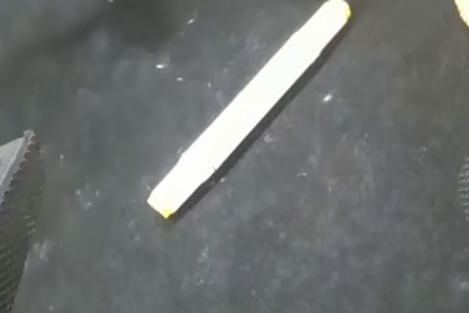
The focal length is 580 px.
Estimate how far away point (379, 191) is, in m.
0.27
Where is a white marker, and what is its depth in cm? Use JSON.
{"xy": [248, 110], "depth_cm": 31.1}
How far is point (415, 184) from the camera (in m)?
0.26
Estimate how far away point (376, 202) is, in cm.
26.3
